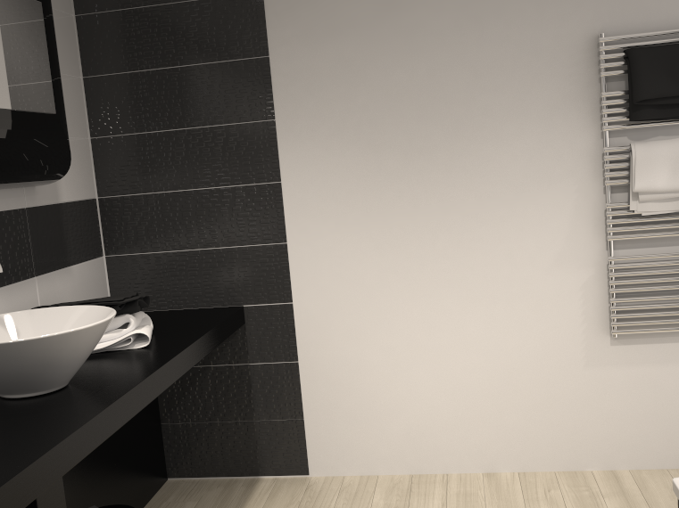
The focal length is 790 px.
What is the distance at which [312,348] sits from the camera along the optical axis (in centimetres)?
367

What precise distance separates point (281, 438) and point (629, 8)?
2435 millimetres

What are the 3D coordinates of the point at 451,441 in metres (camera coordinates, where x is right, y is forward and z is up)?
(0.51, 3.64, -0.86)

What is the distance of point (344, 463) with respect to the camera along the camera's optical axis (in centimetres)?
372

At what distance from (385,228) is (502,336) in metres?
0.71

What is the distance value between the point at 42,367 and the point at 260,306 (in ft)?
4.81

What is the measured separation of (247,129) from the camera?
3.58 meters

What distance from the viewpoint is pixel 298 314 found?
12.0 feet

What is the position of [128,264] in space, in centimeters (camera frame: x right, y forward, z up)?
(-101, 374, -5)

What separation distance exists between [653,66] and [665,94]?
0.40ft

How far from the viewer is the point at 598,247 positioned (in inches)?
135

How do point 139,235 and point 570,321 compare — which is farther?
point 139,235

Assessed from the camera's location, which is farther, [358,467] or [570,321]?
[358,467]

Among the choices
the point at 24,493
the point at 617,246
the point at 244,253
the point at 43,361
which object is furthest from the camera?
the point at 244,253

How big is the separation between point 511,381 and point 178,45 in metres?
2.14

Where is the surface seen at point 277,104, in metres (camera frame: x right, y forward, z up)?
(-0.28, 3.55, 0.67)

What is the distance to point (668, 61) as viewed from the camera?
3197 millimetres

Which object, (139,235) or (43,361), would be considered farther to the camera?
(139,235)

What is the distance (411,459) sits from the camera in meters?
3.67

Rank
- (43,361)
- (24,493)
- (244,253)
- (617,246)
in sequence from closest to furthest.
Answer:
1. (24,493)
2. (43,361)
3. (617,246)
4. (244,253)

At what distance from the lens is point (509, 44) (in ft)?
11.1

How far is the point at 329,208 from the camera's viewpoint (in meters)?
3.58

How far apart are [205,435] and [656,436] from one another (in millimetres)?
2064
